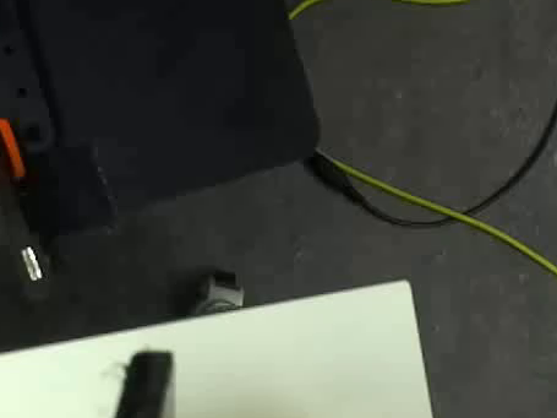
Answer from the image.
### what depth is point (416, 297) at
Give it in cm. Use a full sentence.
Point (416, 297) has a depth from the camera of 142.4 centimetres.

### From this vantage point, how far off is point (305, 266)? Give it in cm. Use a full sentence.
The distance from the camera to point (305, 266) is 140.3 centimetres.

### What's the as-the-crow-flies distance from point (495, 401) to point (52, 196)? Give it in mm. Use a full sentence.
Point (495, 401) and point (52, 196) are 1055 millimetres apart.

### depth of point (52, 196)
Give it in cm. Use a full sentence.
Point (52, 196) is at a depth of 55.7 centimetres.

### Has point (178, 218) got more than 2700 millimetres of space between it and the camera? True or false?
false

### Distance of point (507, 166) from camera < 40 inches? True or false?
false

